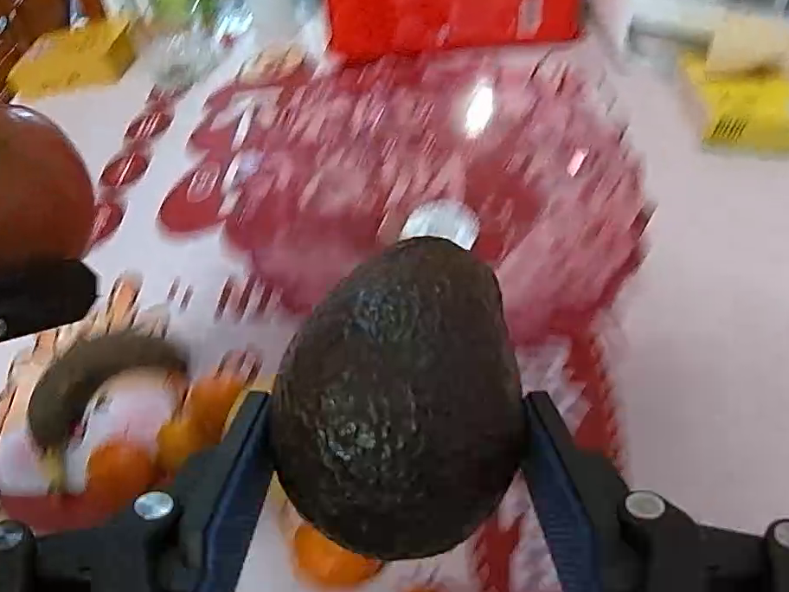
Operator: Can you tell how far the dark avocado @ x=397, y=423 is from the camera, in cm?
Robot: 9.6
Operator: is the dark avocado @ x=397, y=423 thinner than 2.4 cm across
Robot: No
Operator: depth of the tissue box @ x=94, y=52
In cm, please.
Robot: 54.1
